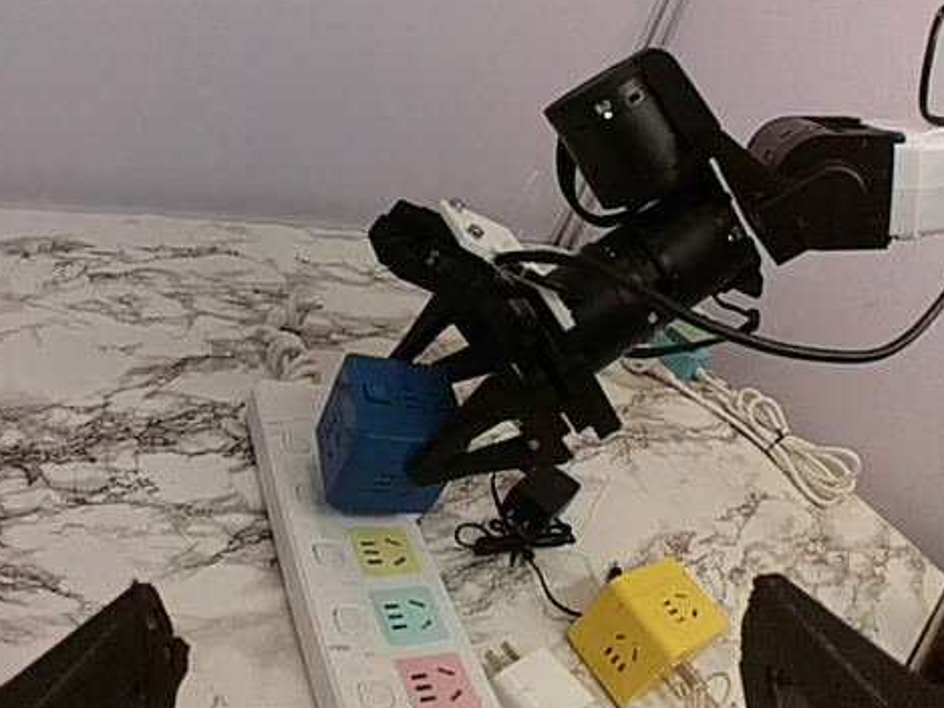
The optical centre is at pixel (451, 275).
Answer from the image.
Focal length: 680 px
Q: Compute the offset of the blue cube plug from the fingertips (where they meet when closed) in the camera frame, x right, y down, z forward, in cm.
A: -3.2, 1.1, 23.3
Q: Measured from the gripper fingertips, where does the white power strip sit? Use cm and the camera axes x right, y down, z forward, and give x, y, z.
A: -2.7, 13.0, 18.2
